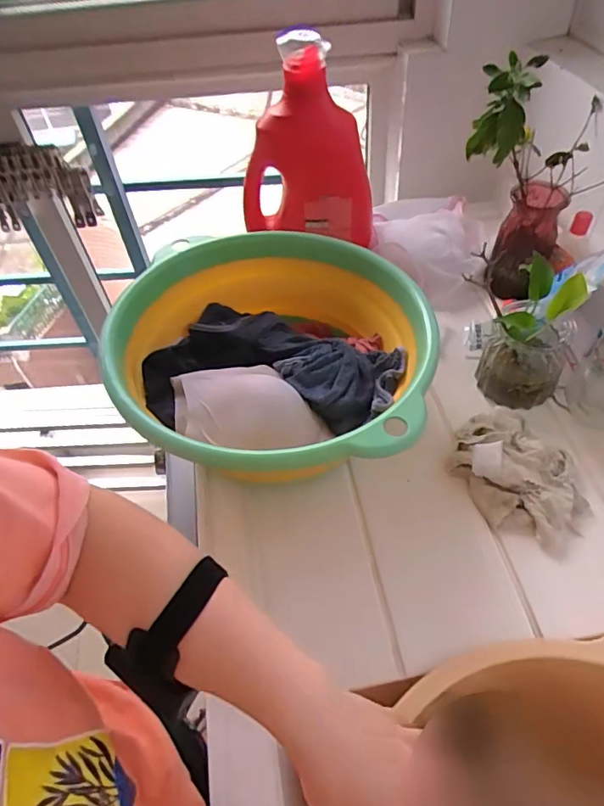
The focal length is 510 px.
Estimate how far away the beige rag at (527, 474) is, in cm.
56.0
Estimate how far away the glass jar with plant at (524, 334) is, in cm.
61.3
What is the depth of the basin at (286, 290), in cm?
59.0
